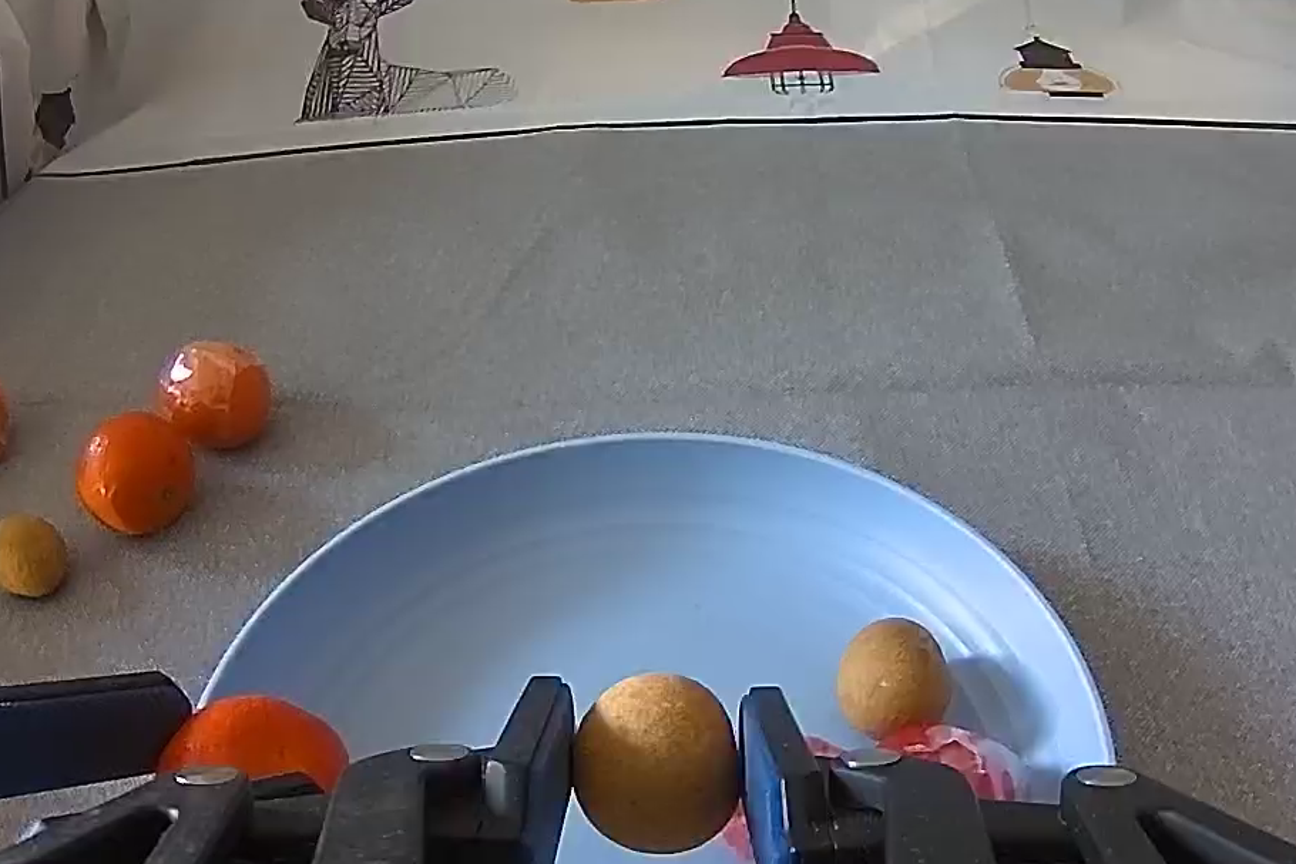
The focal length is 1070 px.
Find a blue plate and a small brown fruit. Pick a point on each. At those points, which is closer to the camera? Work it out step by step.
Blue plate: at (735, 567), depth ≈ 27.3 cm
Small brown fruit: at (655, 759), depth ≈ 12.4 cm
Depths: 12.4 < 27.3
Closer to the camera: small brown fruit
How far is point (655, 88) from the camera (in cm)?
52.8
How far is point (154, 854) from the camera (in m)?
0.075
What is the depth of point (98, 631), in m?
0.277
